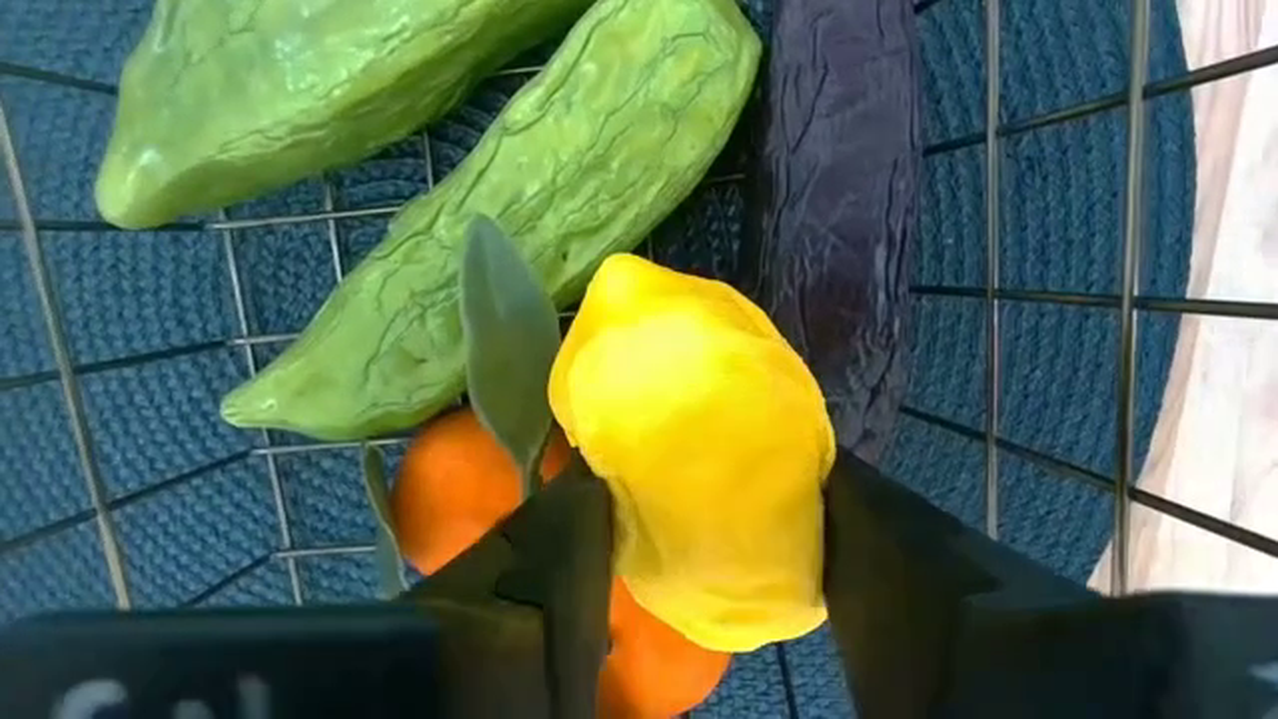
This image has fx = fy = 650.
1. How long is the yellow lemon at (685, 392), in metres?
0.063
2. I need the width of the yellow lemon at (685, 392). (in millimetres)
33
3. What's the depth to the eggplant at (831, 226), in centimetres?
11.9
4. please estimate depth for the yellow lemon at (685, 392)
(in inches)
3.5
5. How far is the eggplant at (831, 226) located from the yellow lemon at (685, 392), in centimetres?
5.1
